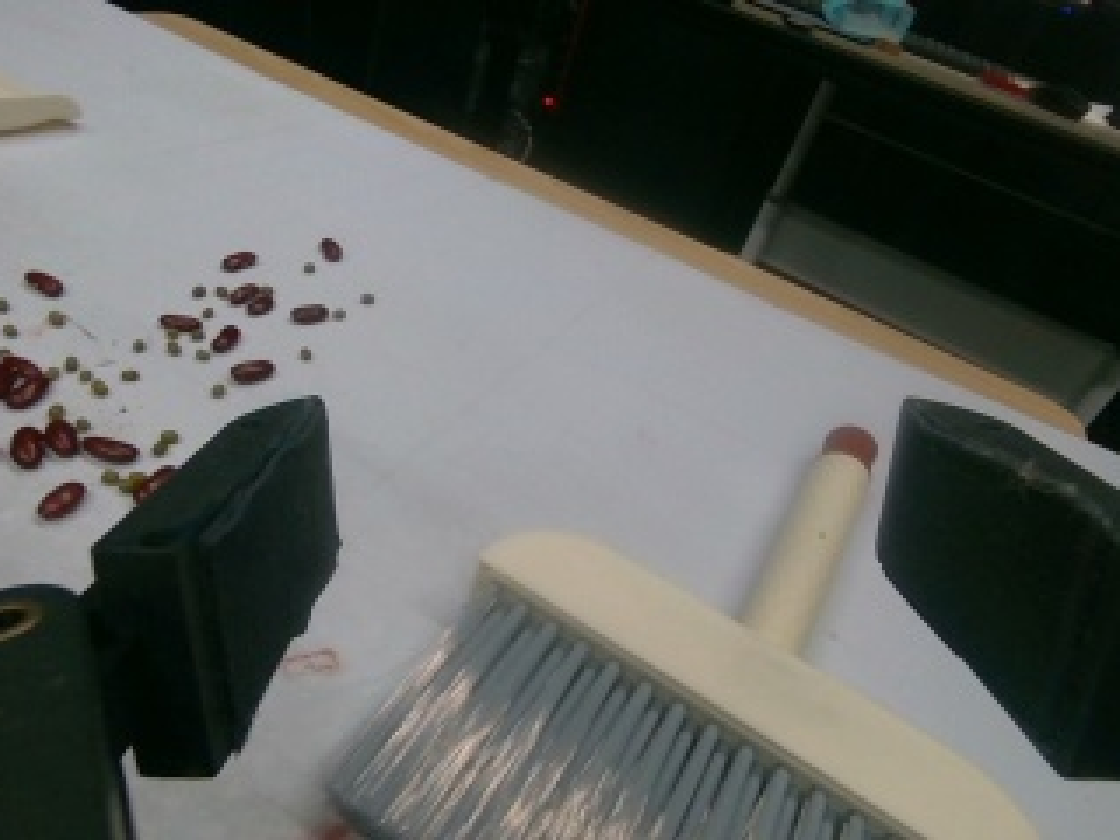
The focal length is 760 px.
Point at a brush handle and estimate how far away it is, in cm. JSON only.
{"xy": [824, 512], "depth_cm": 27.7}
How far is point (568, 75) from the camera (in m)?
1.89
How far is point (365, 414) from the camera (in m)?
0.28
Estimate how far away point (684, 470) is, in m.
0.30
